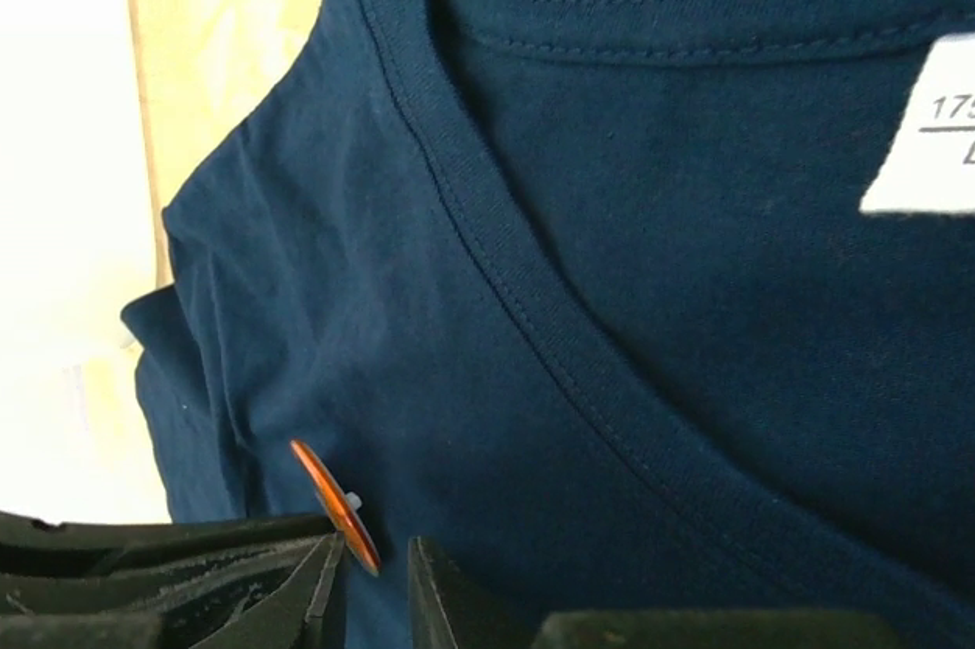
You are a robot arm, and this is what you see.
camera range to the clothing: 102 mm
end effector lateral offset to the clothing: 41 mm to the right
